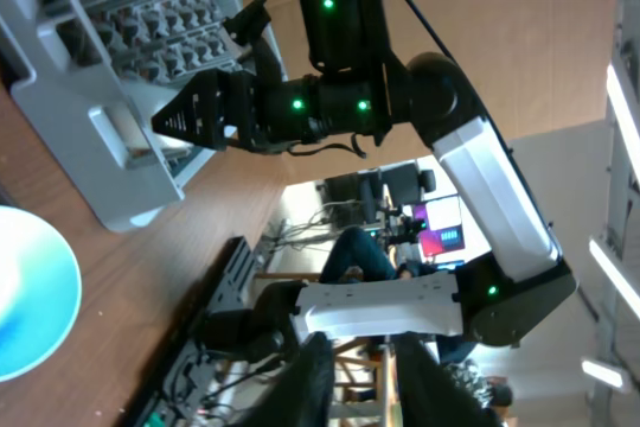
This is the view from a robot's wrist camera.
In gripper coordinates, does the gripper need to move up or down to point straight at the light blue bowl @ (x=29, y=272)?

Down

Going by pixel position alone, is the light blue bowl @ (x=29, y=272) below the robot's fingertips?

No

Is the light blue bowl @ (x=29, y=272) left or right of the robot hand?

Left

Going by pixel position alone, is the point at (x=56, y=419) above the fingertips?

No

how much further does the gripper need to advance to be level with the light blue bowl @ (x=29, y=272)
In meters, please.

0.188 meters

